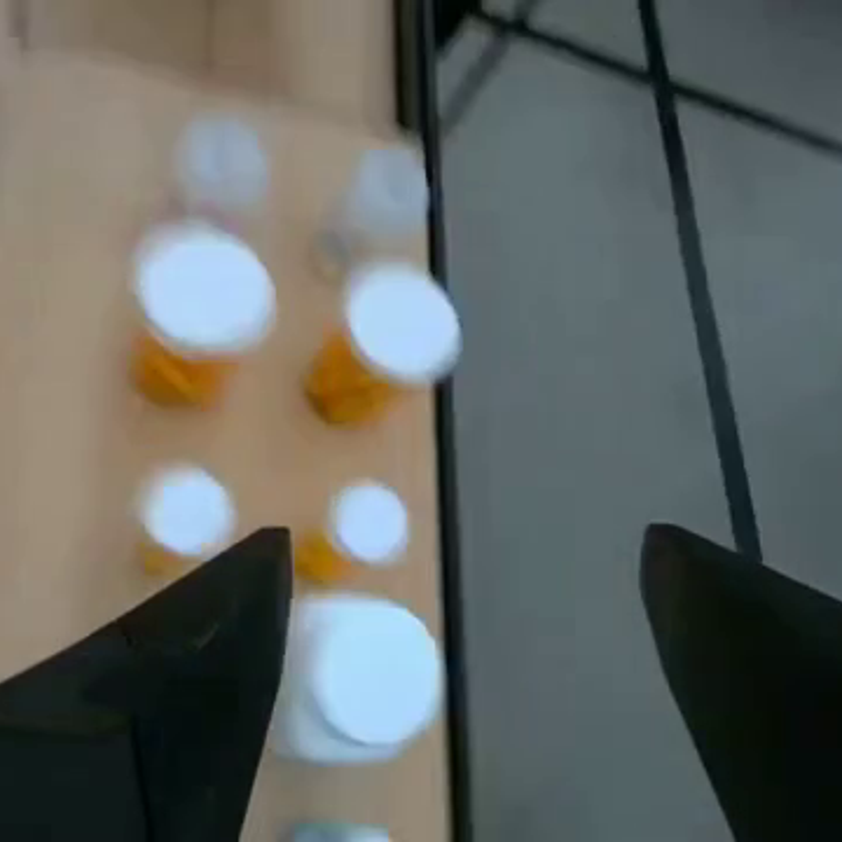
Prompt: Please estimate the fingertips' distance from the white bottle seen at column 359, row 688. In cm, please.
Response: 11.3

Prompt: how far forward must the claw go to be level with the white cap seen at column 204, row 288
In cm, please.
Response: 15.1

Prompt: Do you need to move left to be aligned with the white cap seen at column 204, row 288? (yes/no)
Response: yes

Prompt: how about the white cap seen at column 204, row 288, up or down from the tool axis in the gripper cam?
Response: up

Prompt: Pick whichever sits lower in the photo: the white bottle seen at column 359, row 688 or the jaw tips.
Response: the white bottle seen at column 359, row 688

